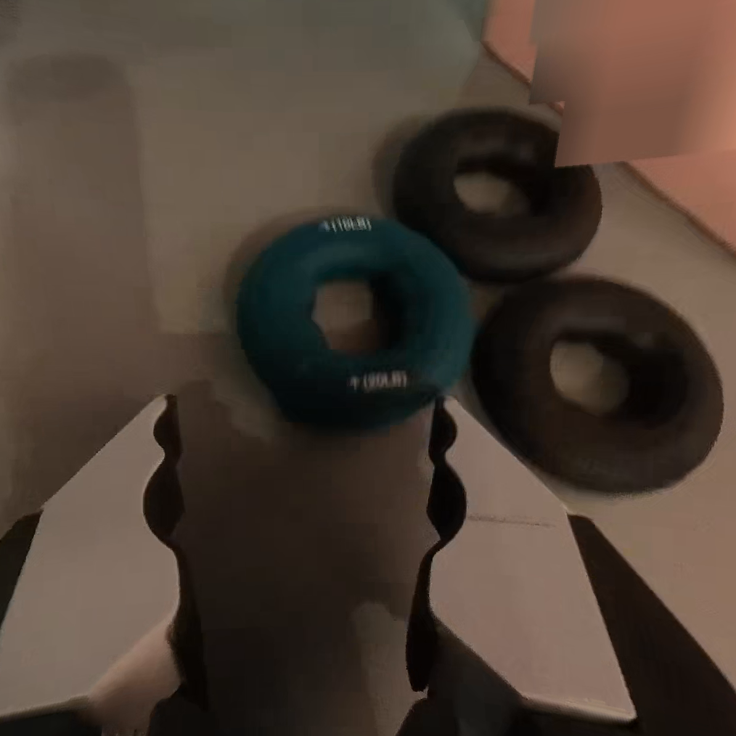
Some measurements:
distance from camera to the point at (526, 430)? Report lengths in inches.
6.3 inches.
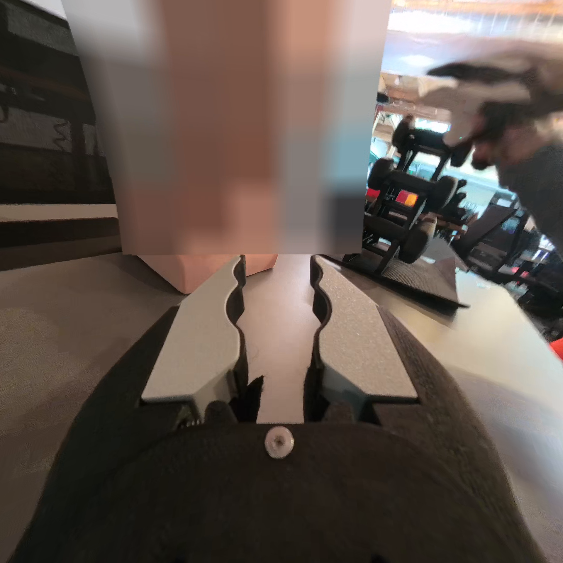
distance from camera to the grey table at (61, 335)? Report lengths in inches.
7.1 inches.
